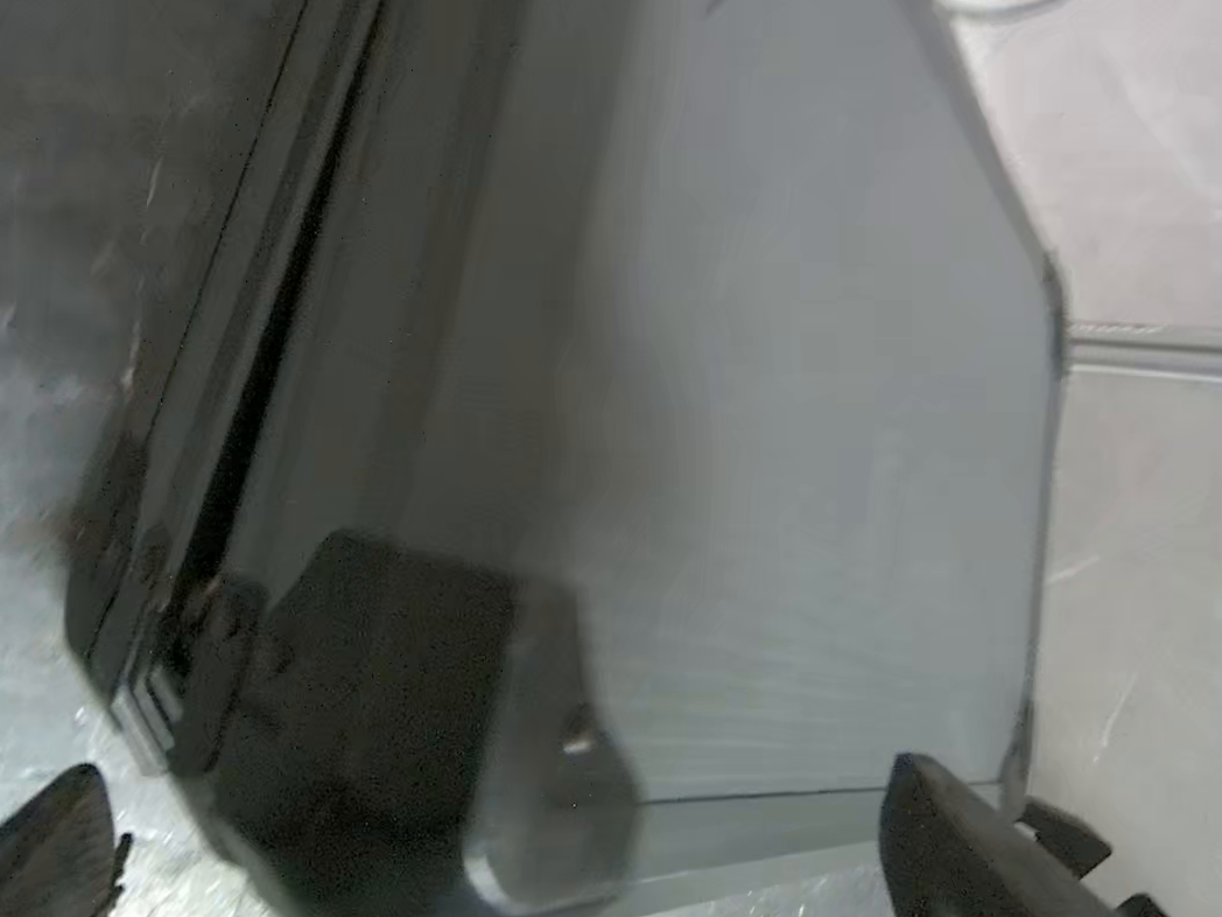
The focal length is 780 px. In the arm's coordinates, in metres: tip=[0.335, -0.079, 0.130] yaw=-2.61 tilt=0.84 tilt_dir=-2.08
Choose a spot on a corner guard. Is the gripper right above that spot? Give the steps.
Corner guard: at (390, 733)
Going straight down, the gripper lands at: (477, 809)
Offset right in the picture ≈ -0.007 m
Offset up in the picture ≈ 0.009 m
Picture right, in the arm's axes = (cos(yaw), sin(yaw)) = (cos(-2.61), sin(-2.61)) = (-0.862, -0.507)
Picture up, in the arm's axes = (-sin(yaw), cos(yaw)) = (0.507, -0.862)
Move = offset right × picture right + offset up × picture up = -0.007 × (-0.862, -0.507) + 0.009 × (0.507, -0.862) = (0.011, -0.004) m
New position = tip + move = (0.335, -0.079) + (0.011, -0.004) = (0.346, -0.083) m
Length of the move = √(0.011² + (-0.004)²) = 0.012 m
Lined up (within 0.02 m)? 0.012 < 0.02, so yes
